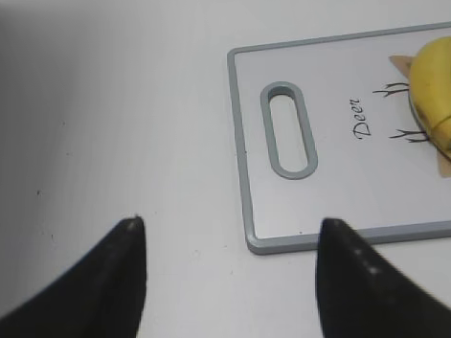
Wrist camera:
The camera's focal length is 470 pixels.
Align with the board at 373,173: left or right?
right
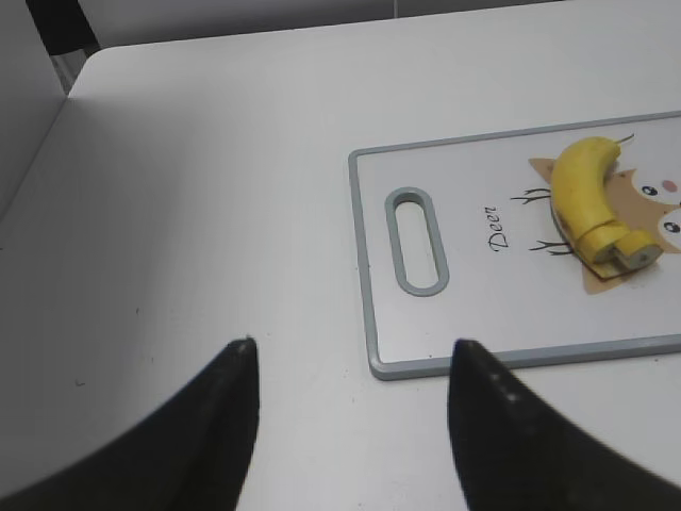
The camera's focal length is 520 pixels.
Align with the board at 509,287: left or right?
right
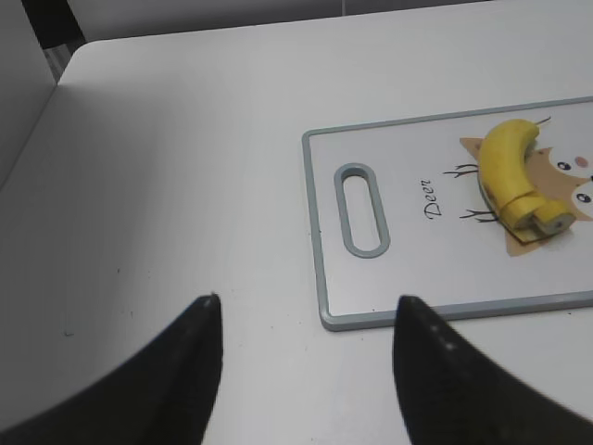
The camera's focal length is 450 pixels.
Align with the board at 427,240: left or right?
right
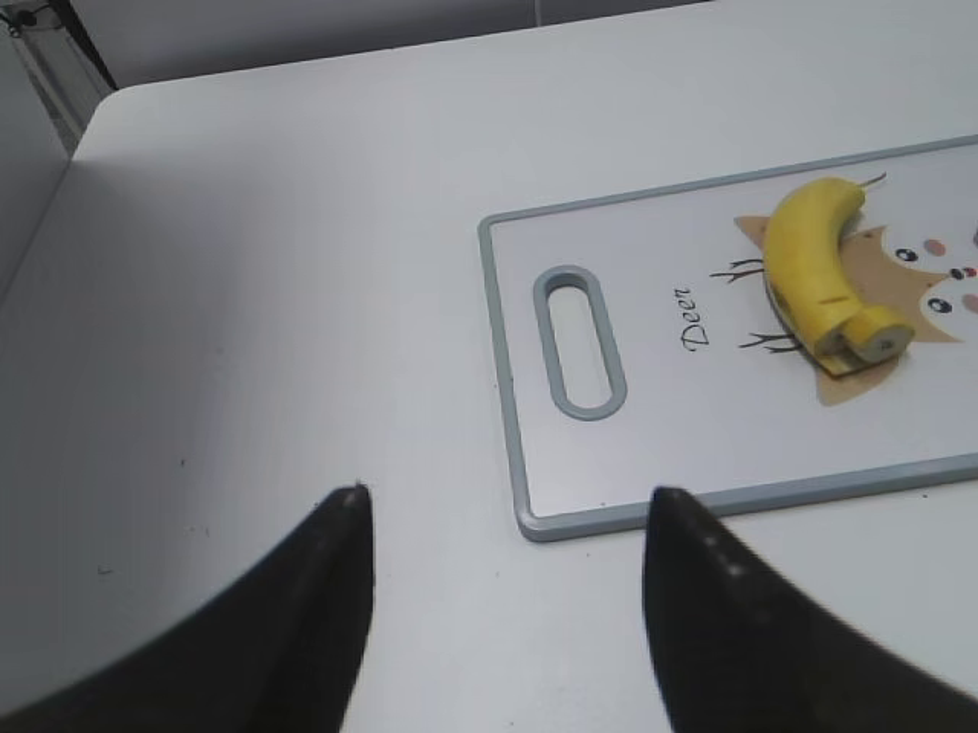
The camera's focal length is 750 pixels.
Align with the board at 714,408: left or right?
right
